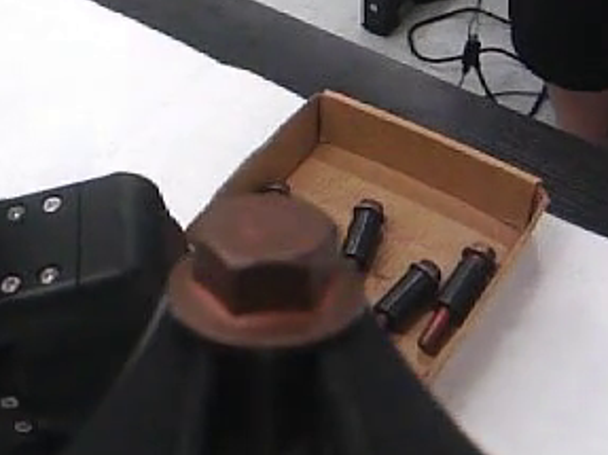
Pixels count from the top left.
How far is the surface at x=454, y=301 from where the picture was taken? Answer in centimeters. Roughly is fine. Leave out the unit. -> 59
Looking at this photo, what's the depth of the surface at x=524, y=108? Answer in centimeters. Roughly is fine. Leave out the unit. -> 170
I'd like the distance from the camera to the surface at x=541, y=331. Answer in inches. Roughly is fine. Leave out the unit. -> 24
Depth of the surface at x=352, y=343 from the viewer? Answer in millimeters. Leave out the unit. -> 104
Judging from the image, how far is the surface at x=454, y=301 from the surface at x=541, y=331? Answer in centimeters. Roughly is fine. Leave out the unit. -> 5
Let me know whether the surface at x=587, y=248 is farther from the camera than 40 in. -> no
